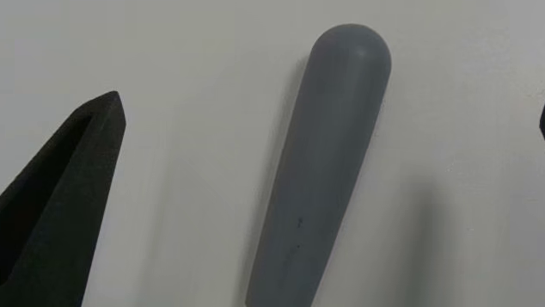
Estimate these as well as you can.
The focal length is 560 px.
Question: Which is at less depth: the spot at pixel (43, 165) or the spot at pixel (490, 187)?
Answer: the spot at pixel (43, 165)

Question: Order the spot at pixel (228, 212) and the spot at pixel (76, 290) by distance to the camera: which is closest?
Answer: the spot at pixel (76, 290)

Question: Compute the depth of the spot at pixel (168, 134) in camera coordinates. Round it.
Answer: 18 cm

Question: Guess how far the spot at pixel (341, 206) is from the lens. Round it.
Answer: 16 cm

